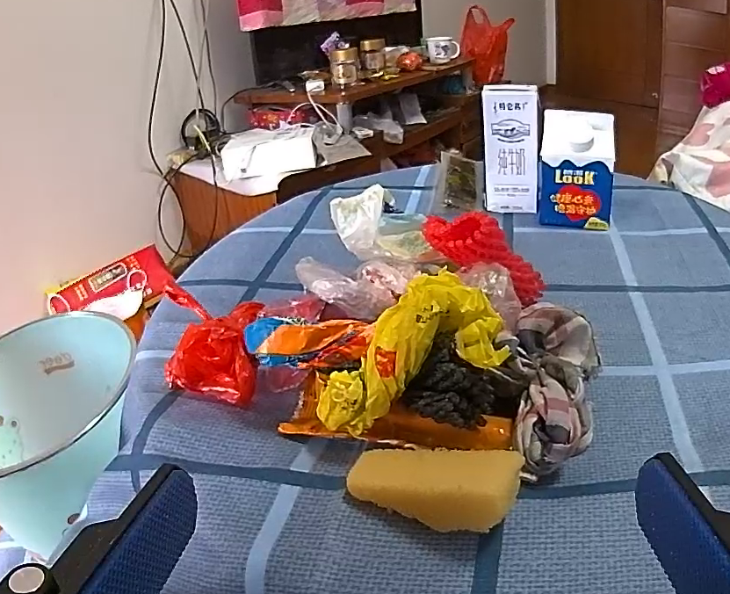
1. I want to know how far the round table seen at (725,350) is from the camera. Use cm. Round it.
About 32 cm
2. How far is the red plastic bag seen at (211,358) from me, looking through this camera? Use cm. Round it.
About 33 cm
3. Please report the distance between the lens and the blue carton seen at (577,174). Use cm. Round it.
About 48 cm
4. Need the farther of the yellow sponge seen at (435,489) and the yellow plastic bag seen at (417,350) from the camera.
The yellow plastic bag
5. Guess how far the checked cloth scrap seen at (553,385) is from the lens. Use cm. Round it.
About 27 cm
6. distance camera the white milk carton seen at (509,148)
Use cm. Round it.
About 52 cm
